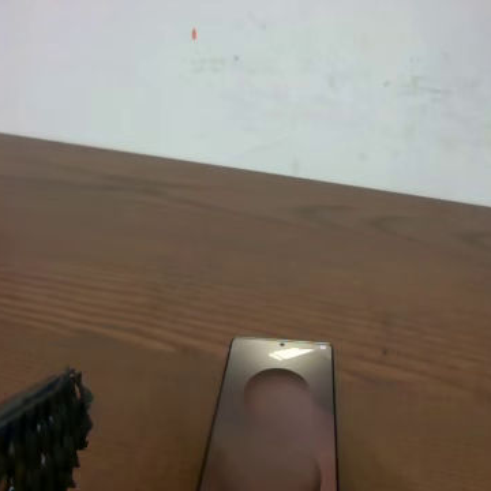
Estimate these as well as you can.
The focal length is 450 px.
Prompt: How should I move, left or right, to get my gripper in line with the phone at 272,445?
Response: Left, judging by the image.

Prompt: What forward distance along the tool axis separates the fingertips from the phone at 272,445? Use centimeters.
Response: About 11.6 cm along the axis.

